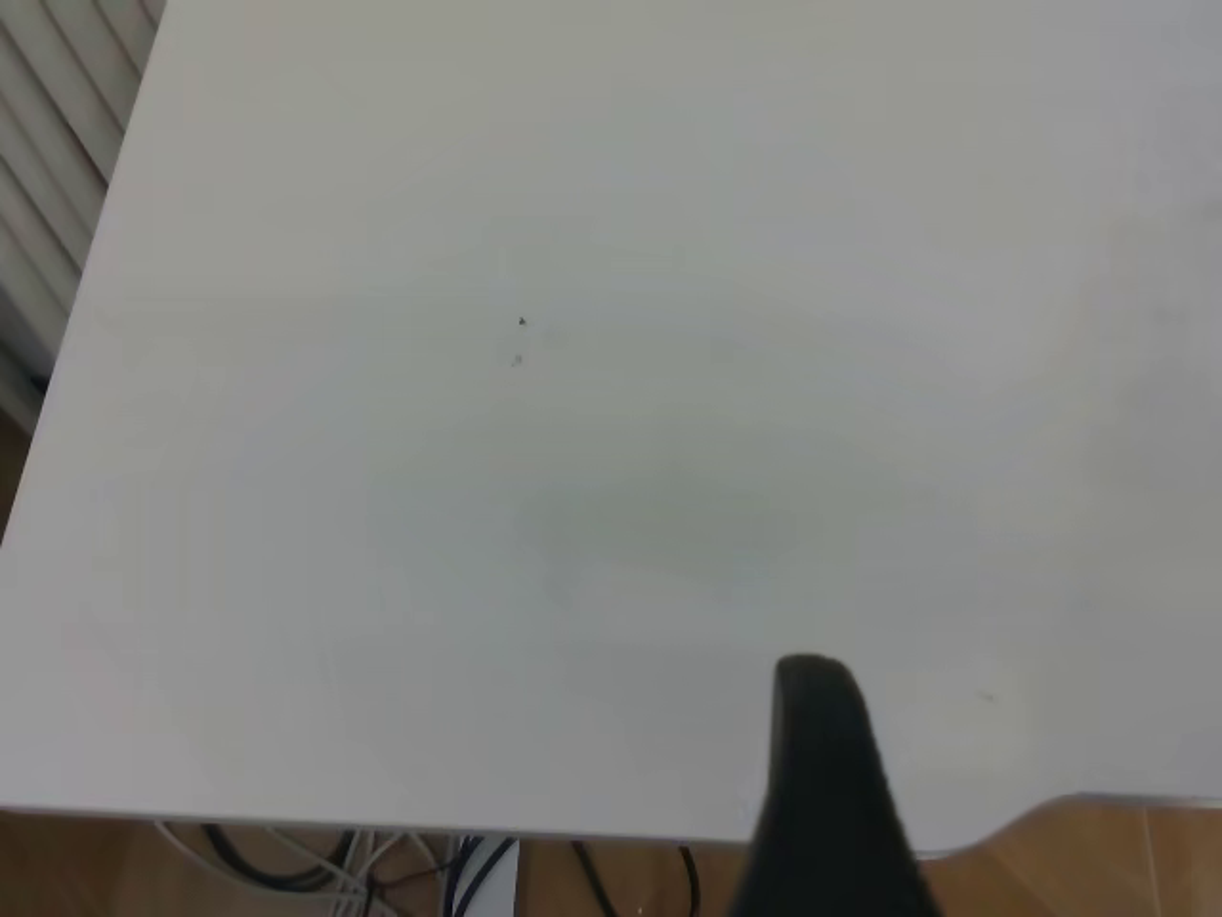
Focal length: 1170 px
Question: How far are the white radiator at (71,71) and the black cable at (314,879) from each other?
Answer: Straight-line distance, the white radiator at (71,71) to the black cable at (314,879): 80.4 centimeters.

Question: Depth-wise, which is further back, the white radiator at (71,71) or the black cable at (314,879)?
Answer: Of the white radiator at (71,71) and the black cable at (314,879), the one farther from the camera is the black cable.

